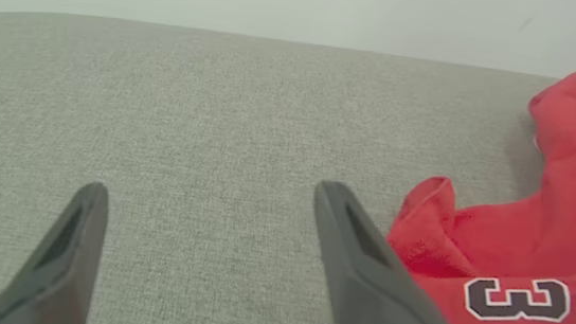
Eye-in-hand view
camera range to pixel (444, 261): 22.1 centimeters
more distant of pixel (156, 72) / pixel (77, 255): Pixel (156, 72)
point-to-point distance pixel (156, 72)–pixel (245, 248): 18.5 centimeters
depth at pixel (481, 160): 32.7 centimeters
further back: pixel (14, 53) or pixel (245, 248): Pixel (14, 53)
